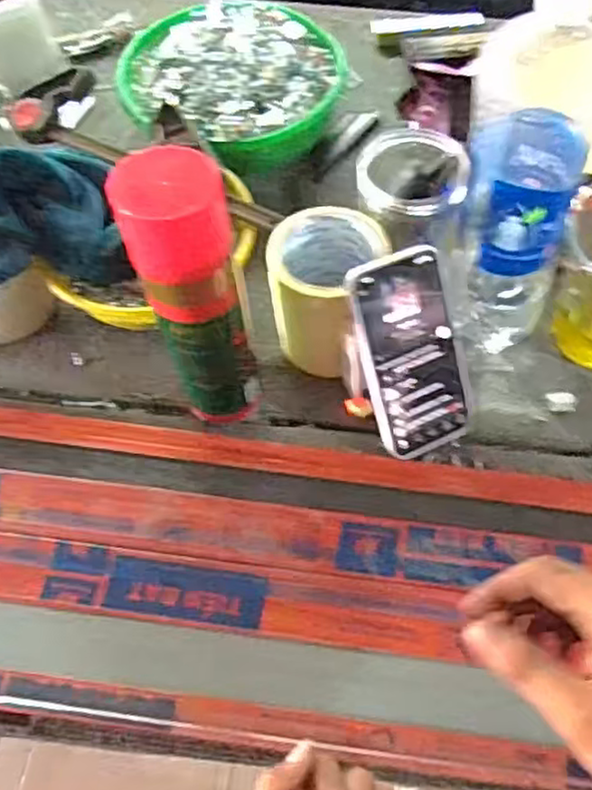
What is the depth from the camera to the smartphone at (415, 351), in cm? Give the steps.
Edge pixels: (375, 259), (423, 456)
True size across the line of sight: about 16.3 cm
Size in pixels = sqrt((423 - 375)^2 + (456 - 259)^2) = 203 px
Focal length: about 700 px
Depth = focal length * true size / size in pixels = 700 * 16.3 / 203 = 56.2 cm
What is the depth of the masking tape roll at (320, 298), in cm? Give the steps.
Edge pixels: (327, 205), (327, 378)
True size across the line of sight: about 14.6 cm
Size in pixels = 378 - 205 = 173 px
Depth = focal length * true size / size in pixels = 700 * 14.6 / 173 = 59.1 cm
